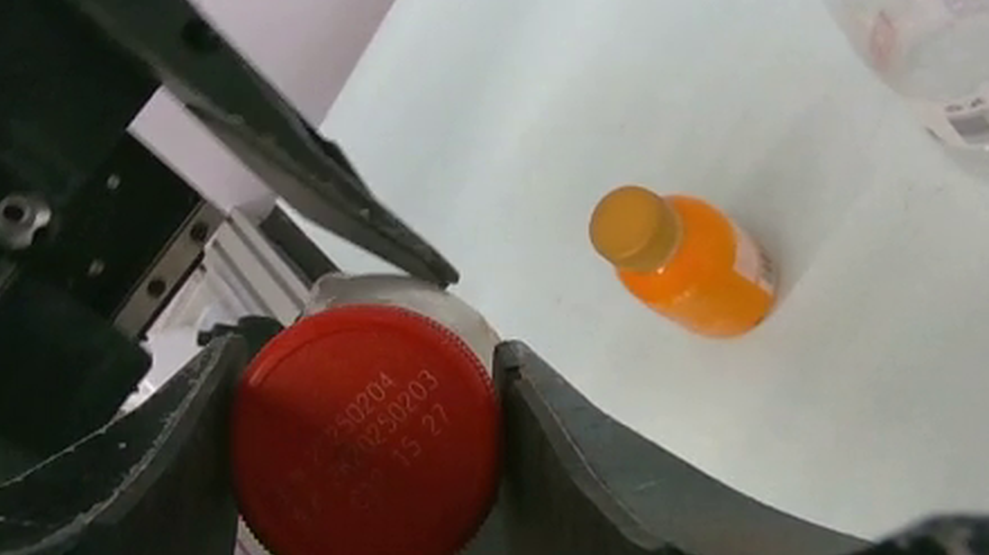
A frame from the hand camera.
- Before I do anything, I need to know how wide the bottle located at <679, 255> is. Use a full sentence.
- For the bottle located at <679, 255>, the width is 5.9 cm.
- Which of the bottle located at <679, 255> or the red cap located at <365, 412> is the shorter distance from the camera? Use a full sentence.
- From the camera's viewpoint, the closer of the bottle located at <679, 255> and the red cap located at <365, 412> is the red cap.
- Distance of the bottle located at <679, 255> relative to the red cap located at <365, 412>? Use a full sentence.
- The vector from the red cap located at <365, 412> to the bottle located at <679, 255> has a length of 34.4 cm.
